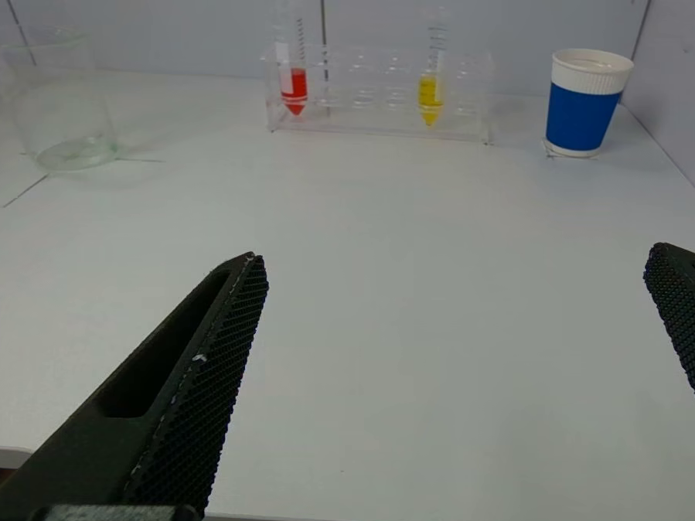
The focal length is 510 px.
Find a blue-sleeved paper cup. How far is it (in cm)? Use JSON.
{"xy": [590, 72], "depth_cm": 45.8}
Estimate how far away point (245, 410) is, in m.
0.252
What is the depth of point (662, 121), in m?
0.555
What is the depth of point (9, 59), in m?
0.381
